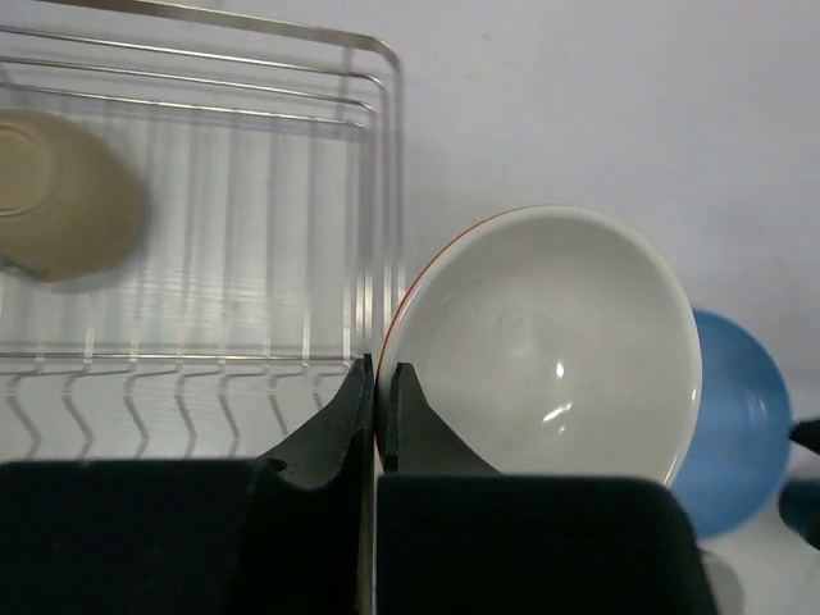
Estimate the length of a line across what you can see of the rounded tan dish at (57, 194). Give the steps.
Real size ≈ 10.1 cm
Edges: (74, 123), (74, 277)
Apparent size = 277 - 123 = 154 px
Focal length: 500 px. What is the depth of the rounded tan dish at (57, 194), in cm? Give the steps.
Distance = focal length · real size / apparent size = 500 · 10.1 / 154 = 32.8 cm
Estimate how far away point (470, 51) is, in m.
0.472
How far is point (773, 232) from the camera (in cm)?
53.3
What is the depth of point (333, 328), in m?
0.416
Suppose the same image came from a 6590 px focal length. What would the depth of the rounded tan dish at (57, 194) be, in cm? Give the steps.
Distance = focal length · real size / apparent size = 6590 · 10.1 / 154 = 432.2 cm
